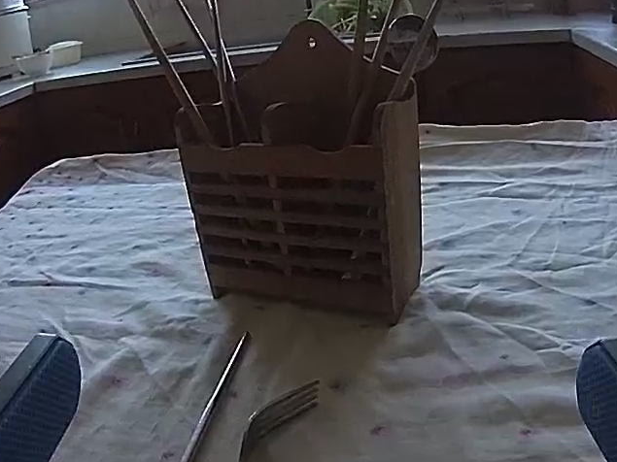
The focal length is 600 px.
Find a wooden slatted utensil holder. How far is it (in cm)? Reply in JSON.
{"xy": [314, 220], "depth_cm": 36.7}
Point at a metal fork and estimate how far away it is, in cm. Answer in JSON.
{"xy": [271, 417], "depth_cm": 28.4}
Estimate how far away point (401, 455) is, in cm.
25.6
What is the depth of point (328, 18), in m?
1.66
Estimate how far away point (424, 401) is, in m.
0.29
